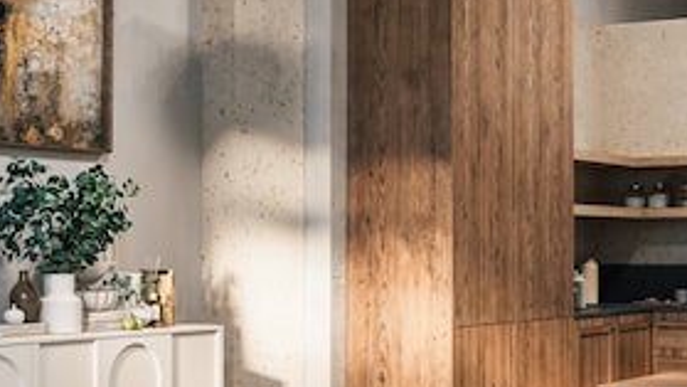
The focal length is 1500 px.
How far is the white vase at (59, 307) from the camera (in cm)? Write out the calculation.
Endpoints: (62, 272), (62, 334)
Physical span ≈ 28.5 cm
Span in pixels = 334 − 272 = 62 px
Depth = focal length × physical span ÷ span in pixels = 1500 × 28.5 ÷ 62 = 689.5 cm
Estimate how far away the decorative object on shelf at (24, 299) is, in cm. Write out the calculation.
Endpoints: (26, 269), (26, 323)
Physical span ≈ 25.2 cm
Span in pixels = 323 − 269 = 54 px
Depth = focal length × physical span ÷ span in pixels = 1500 × 25.2 ÷ 54 = 700.0 cm
